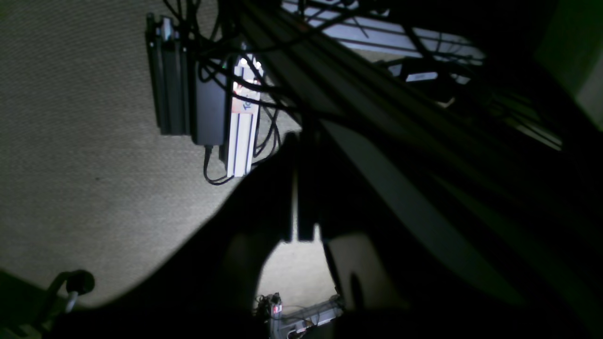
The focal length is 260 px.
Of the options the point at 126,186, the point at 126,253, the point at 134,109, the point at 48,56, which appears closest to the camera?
the point at 48,56

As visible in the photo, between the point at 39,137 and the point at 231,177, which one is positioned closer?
the point at 39,137

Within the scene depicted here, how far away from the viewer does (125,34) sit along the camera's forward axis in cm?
45.9

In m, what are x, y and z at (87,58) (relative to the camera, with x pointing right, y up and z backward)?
(-0.399, 0.208, -0.461)

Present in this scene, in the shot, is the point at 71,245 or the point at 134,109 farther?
the point at 71,245

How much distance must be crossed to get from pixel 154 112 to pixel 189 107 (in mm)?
88

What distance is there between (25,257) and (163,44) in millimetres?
712

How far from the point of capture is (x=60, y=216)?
2.074ft

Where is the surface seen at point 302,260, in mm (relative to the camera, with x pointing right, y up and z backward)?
(-16, -342, -993)

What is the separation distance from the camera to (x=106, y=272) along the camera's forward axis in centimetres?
80.5

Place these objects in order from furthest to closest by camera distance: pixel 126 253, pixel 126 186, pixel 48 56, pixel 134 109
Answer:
pixel 126 253 → pixel 126 186 → pixel 134 109 → pixel 48 56

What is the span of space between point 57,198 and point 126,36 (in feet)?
1.43

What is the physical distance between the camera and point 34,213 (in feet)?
1.98

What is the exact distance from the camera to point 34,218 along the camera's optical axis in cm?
61.2

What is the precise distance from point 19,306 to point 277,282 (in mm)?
760

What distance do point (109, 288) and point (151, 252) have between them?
0.22m

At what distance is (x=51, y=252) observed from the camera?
0.69 meters

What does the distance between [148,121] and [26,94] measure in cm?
19.9

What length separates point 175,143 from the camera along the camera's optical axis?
61.9 centimetres

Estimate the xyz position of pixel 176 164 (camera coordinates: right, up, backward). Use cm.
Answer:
(-33.2, 1.9, -65.6)

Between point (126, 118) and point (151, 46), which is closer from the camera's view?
point (151, 46)

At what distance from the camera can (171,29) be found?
17.73 inches

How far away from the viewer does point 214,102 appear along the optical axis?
1.756 feet
